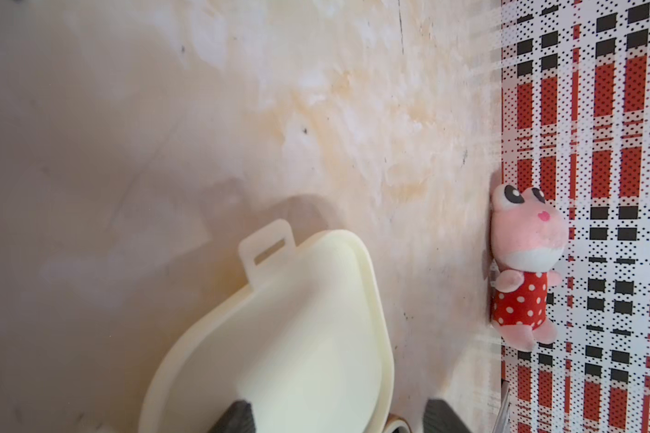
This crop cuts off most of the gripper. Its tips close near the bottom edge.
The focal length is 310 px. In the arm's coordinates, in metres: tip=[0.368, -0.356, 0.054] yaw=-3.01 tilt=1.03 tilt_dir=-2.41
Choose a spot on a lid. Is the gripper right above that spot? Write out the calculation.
Lid: pixel (290, 349)
Spot straight below the gripper: (262, 388)
Offset right in the picture ≈ 0.013 m
Offset up in the picture ≈ 0.010 m
Picture right, in the arm's axes = (cos(yaw), sin(yaw)) = (cos(-3.01), sin(-3.01)) = (-0.991, -0.131)
Picture up, in the arm's axes = (-sin(yaw), cos(yaw)) = (0.131, -0.991)
Move = offset right × picture right + offset up × picture up = 0.013 × (-0.991, -0.131) + 0.010 × (0.131, -0.991) = (-0.012, -0.012) m
New position = tip + move = (0.368, -0.356) + (-0.012, -0.012) = (0.356, -0.368) m
Distance to move = √((-0.012)² + (-0.012)²) = 0.017 m
Lined up (within 0.02 m)? 0.017 < 0.02, so yes
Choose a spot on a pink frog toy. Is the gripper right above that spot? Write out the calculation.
Pink frog toy: pixel (528, 227)
Spot straight below the gripper: (262, 388)
Offset right in the picture ≈ 0.376 m
Offset up in the picture ≈ 0.075 m
Picture right, in the arm's axes = (cos(yaw), sin(yaw)) = (cos(-3.01), sin(-3.01)) = (-0.991, -0.131)
Picture up, in the arm's axes = (-sin(yaw), cos(yaw)) = (0.131, -0.991)
Move = offset right × picture right + offset up × picture up = 0.376 × (-0.991, -0.131) + 0.075 × (0.131, -0.991) = (-0.363, -0.124) m
New position = tip + move = (0.368, -0.356) + (-0.363, -0.124) = (0.005, -0.480) m
Distance to move = √((-0.363)² + (-0.124)²) = 0.384 m
Lined up (within 0.02 m)? 0.384 ≥ 0.02, so no
